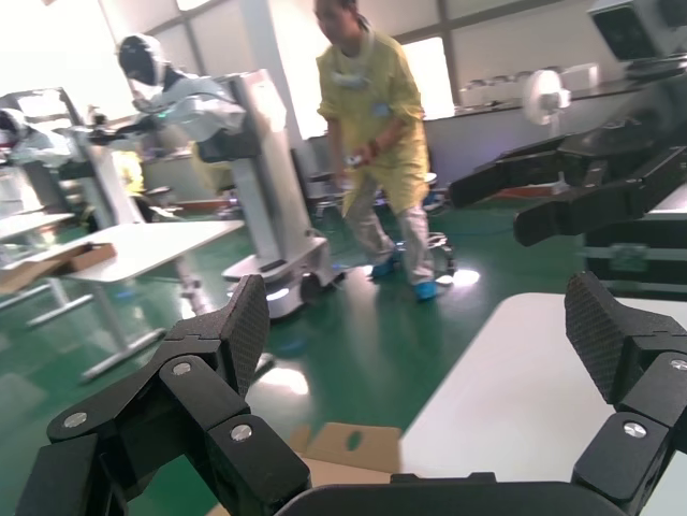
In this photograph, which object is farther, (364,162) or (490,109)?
(490,109)

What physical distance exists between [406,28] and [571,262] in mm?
2500

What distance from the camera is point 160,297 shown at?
3.240m

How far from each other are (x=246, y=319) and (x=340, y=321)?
7.397ft

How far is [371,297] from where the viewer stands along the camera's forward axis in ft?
8.331

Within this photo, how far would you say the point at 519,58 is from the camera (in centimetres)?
348.3

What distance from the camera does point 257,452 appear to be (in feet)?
0.271

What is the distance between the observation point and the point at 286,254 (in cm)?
243.0

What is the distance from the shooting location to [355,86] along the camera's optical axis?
1.980m

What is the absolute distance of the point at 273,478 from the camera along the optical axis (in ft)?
0.252

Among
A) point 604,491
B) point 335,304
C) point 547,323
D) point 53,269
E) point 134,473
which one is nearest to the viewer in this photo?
point 604,491

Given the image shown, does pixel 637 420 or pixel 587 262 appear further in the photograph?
pixel 587 262

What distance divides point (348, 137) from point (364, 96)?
21.7cm

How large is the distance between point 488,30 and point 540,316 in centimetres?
345.8

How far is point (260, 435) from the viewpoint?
0.086 meters

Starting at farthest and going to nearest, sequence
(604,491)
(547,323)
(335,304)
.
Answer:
(335,304)
(547,323)
(604,491)

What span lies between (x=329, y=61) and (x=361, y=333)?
1.214 m

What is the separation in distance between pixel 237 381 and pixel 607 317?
101 millimetres

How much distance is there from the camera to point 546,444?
46.6 cm

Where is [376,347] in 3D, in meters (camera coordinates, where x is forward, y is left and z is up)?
(2.037, -0.147, -0.393)

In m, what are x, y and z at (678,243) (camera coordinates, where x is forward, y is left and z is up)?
(1.532, -1.178, 0.052)

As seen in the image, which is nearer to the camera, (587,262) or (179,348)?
(179,348)

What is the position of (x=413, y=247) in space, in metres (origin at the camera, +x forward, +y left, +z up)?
(2.289, -0.350, 0.050)
